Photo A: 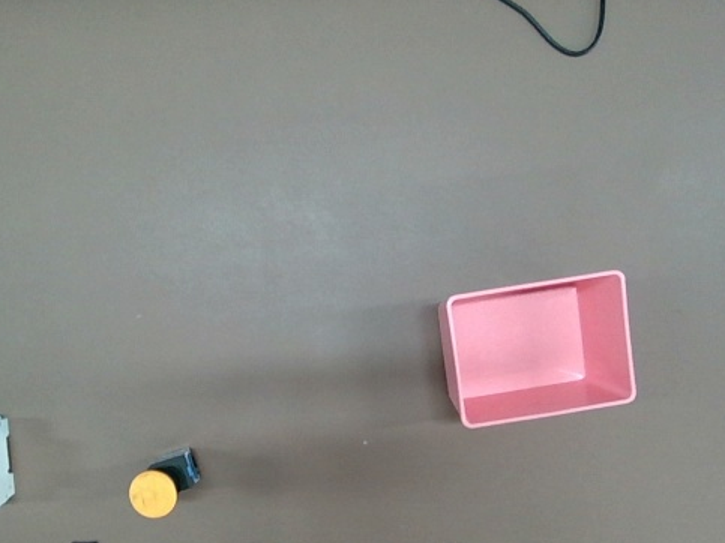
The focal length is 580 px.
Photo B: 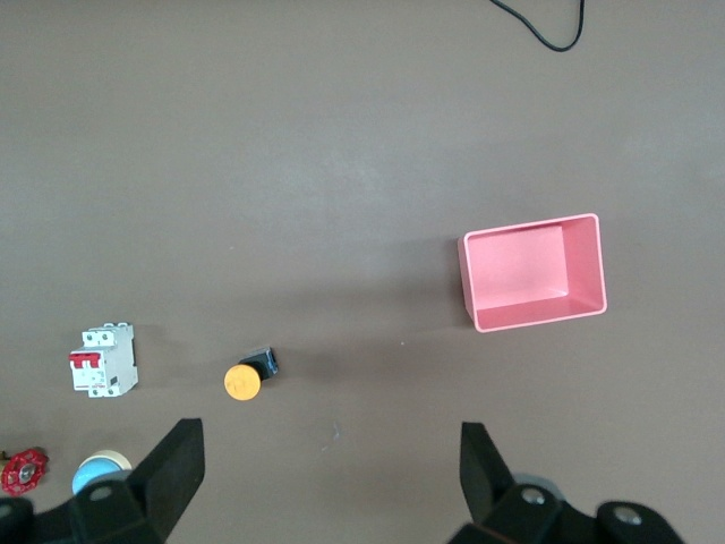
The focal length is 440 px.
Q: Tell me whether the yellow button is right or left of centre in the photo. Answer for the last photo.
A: left
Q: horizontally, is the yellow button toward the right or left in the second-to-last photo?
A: left
